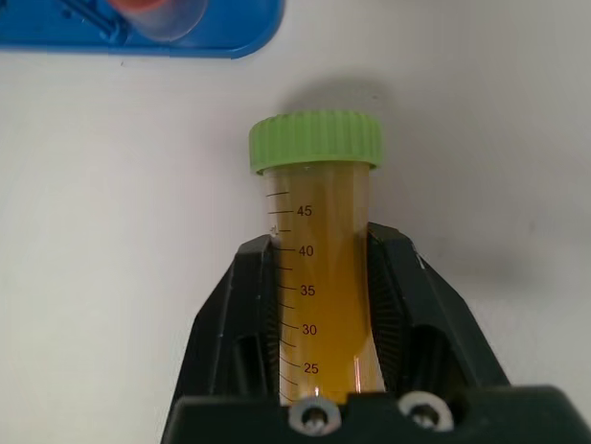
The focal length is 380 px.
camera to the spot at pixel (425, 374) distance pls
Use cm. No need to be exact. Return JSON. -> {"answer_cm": 7}
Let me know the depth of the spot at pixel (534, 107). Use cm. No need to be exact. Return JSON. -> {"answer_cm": 11}
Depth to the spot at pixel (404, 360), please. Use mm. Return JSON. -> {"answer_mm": 69}
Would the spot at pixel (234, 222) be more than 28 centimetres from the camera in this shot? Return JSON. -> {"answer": false}
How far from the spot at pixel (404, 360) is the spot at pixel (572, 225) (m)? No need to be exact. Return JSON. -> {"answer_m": 0.07}
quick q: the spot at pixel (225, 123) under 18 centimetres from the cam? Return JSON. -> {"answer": true}
